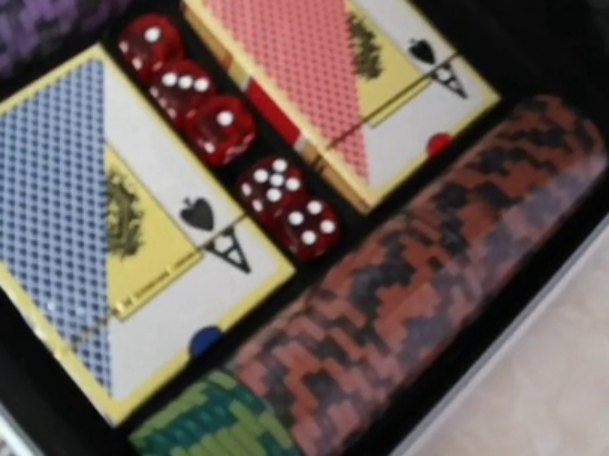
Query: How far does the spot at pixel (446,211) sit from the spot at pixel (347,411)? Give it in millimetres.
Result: 63
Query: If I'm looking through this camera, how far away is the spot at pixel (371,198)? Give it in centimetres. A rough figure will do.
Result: 23
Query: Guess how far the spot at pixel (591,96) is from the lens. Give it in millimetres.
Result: 241
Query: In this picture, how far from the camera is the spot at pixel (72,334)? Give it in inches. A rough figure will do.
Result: 8
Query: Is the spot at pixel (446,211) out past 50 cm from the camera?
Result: No.
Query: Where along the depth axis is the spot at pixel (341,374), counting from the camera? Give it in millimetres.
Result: 187
